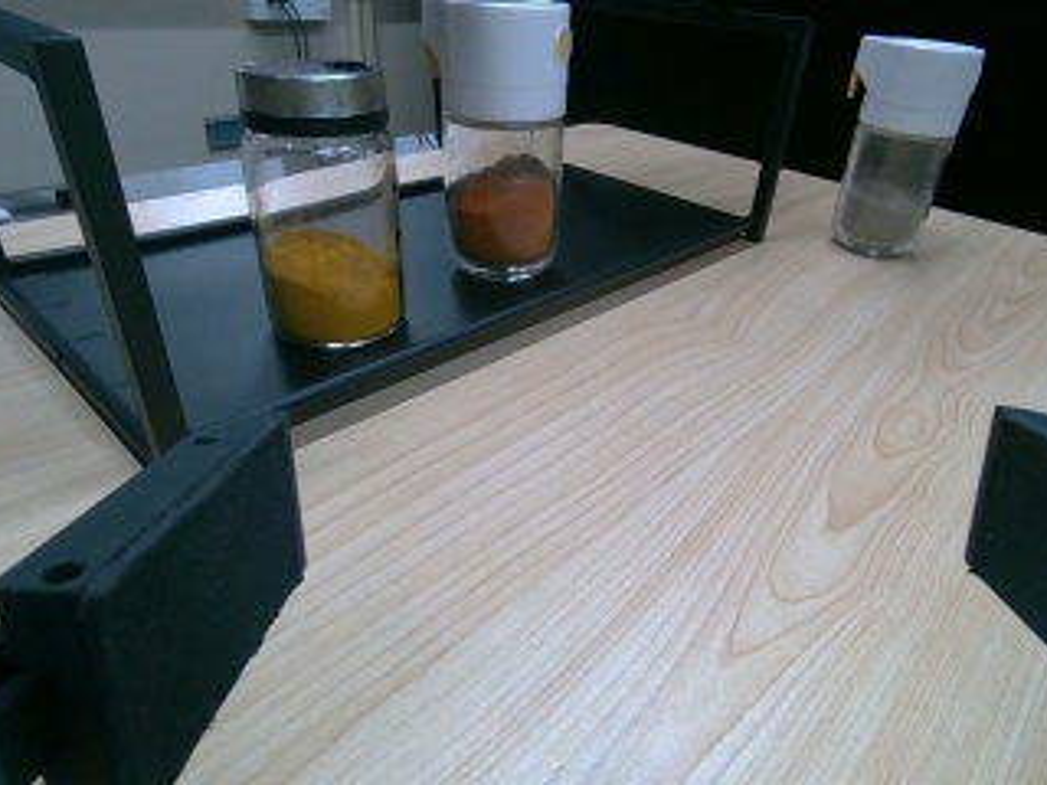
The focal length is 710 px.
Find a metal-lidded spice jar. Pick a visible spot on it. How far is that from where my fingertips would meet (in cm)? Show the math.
Where the fingertips would meet: pixel (616, 441), depth ≈ 11.4 cm
Metal-lidded spice jar: pixel (312, 106), depth ≈ 26.8 cm
Ahead = object depth − fingertip depth = 26.8 − 11.4 = 15.4 cm
Right of the fingertips ≈ -10.2 cm
Down from the fingertips ≈ -11.7 cm
Total distance = √(ahead² + right² + down²) = √(15.4² + (-10.2)² + (-11.7)²) = 21.9 cm
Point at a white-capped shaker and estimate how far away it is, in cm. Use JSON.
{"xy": [921, 73], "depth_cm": 43.3}
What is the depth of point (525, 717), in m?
0.19
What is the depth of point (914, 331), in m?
0.41
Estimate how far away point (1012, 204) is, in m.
0.81
